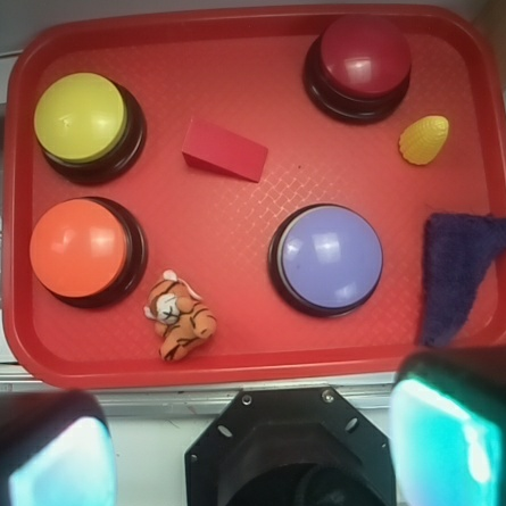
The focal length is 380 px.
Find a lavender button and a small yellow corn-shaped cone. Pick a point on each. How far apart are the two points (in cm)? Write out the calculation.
Lavender button: pixel (329, 257), depth ≈ 26.6 cm
Small yellow corn-shaped cone: pixel (423, 139), depth ≈ 27.6 cm
Gap across the image ≈ 11.7 cm
Depth gap = 27.6 - 26.6 = 1.0 cm
Total distance = √(gap across the image² + depth gap²) = √(11.7² + 1.0²) = 11.7 cm
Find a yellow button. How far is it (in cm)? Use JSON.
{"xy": [83, 117], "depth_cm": 27.0}
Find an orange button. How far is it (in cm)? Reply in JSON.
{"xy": [81, 249], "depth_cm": 26.3}
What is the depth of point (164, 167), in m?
0.301
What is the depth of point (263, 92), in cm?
30.6
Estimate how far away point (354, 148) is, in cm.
30.2
